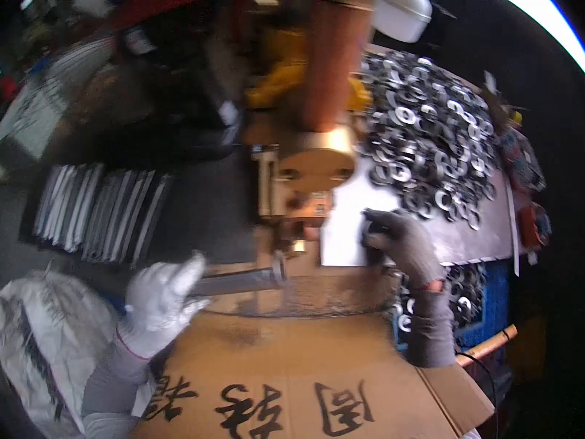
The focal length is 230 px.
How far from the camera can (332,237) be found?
1.426 feet

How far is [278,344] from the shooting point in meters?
0.332

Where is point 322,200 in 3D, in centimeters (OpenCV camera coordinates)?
(3.3, -2.0, 24.4)

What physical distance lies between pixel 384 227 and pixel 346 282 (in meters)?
0.131

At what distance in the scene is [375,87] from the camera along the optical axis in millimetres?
528

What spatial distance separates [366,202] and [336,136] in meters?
0.374

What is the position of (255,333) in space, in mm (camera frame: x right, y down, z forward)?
(-63, 202, 357)

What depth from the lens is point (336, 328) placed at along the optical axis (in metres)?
0.382

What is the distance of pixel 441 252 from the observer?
0.479 m

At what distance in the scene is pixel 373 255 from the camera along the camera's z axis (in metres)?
0.441

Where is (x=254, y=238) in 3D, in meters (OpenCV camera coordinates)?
(-0.073, 0.037, 0.429)

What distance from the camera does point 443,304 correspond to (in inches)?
12.03

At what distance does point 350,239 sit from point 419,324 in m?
0.219

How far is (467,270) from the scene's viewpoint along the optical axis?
1.893 ft

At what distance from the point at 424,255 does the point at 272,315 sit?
307mm

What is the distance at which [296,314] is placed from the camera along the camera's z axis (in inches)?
16.55
